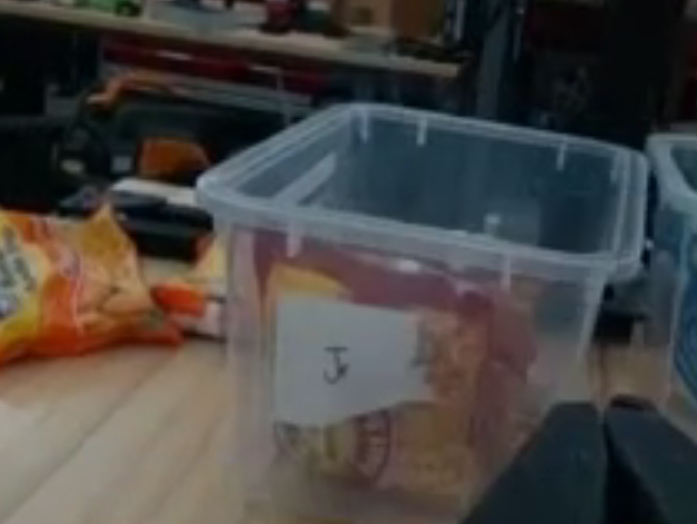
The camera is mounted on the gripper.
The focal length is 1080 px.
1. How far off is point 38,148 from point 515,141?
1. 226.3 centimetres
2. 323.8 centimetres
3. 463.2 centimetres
1. 226.3 centimetres
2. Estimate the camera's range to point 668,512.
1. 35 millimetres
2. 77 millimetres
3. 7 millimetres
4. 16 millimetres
2. 77 millimetres
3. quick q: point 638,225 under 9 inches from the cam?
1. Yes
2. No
2. No
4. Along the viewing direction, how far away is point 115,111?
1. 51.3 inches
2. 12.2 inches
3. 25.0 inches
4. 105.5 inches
4. 105.5 inches
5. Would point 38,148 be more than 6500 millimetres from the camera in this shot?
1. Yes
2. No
2. No
